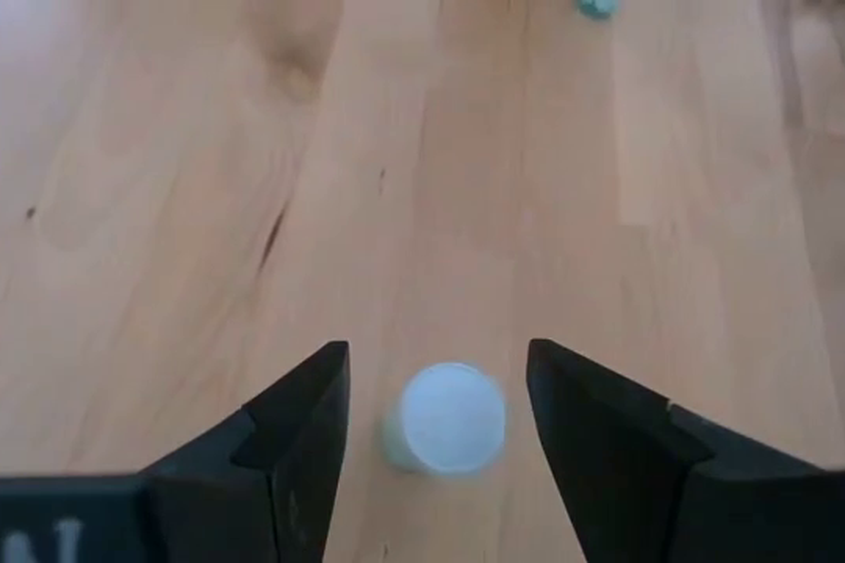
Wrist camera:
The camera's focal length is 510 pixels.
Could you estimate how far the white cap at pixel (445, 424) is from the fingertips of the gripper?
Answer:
About 0.019 metres.
